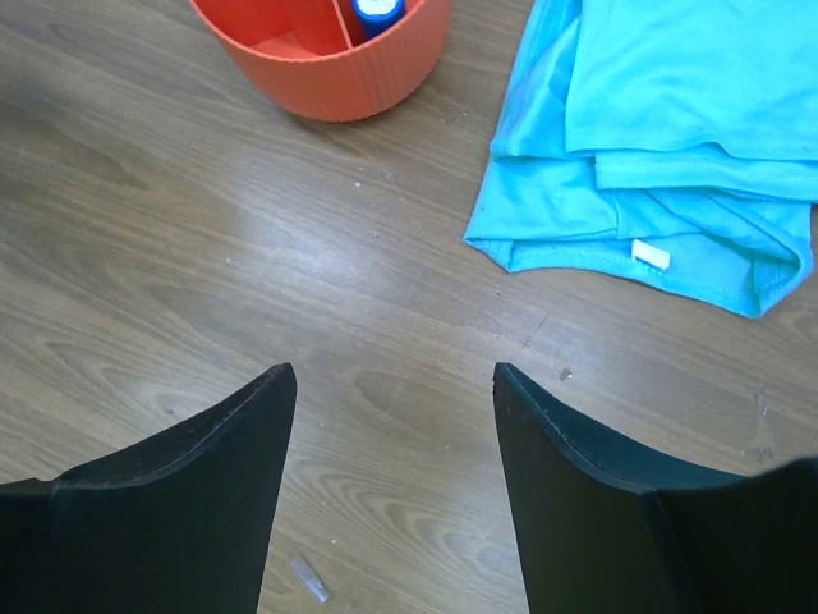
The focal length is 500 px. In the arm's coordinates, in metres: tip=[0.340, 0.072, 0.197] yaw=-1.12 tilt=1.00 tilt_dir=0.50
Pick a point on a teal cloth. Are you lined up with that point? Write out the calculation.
Teal cloth: pixel (646, 165)
Going straight down, the gripper lands at: (425, 373)
Offset right in the image ≈ 0.140 m
Offset up in the image ≈ 0.126 m
Image right, in the arm's axes = (cos(yaw), sin(yaw)) = (cos(-1.12), sin(-1.12)) = (0.436, -0.900)
Image up, in the arm's axes = (-sin(yaw), cos(yaw)) = (0.900, 0.436)
Move = offset right × image right + offset up × image up = 0.140 × (0.436, -0.900) + 0.126 × (0.900, 0.436) = (0.174, -0.071) m
Goal = tip + move = (0.340, 0.072) + (0.174, -0.071) = (0.514, 0.001) m
Distance to move = √(0.174² + (-0.071)²) = 0.188 m
Lined up (within 0.02 m)? 0.188 ≥ 0.02, so no
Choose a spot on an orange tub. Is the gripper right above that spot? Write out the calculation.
Orange tub: pixel (381, 69)
Going straight down, the gripper lands at: (425, 373)
Offset right in the image ≈ -0.018 m
Offset up in the image ≈ 0.167 m
Image right, in the arm's axes = (cos(yaw), sin(yaw)) = (cos(-1.12), sin(-1.12)) = (0.436, -0.900)
Image up, in the arm's axes = (-sin(yaw), cos(yaw)) = (0.900, 0.436)
Move = offset right × image right + offset up × image up = -0.018 × (0.436, -0.900) + 0.167 × (0.900, 0.436) = (0.142, 0.089) m
Goal = tip + move = (0.340, 0.072) + (0.142, 0.089) = (0.482, 0.161) m
Distance to move = √(0.142² + 0.089²) = 0.168 m
Lined up (within 0.02 m)? 0.168 ≥ 0.02, so no
